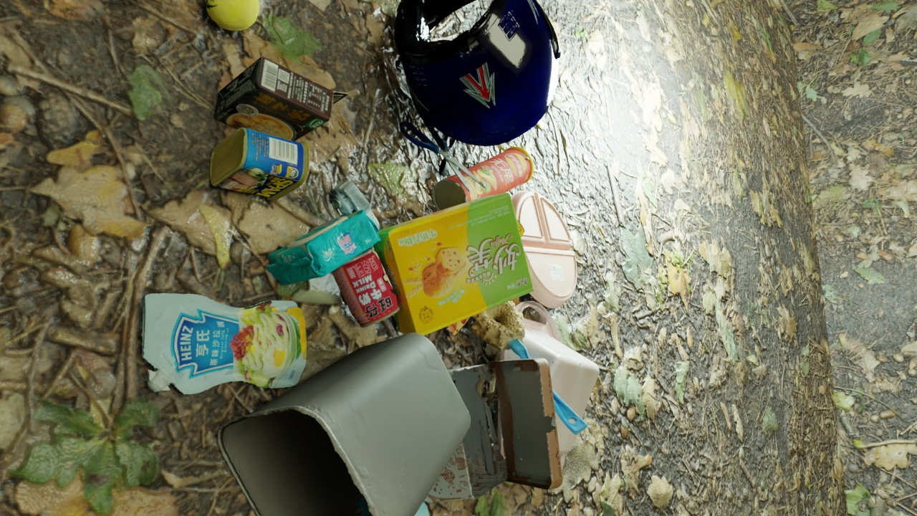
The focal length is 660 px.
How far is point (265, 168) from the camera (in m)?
0.773
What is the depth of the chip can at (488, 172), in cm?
113.1
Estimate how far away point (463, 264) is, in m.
0.930
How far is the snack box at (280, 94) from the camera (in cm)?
83.5
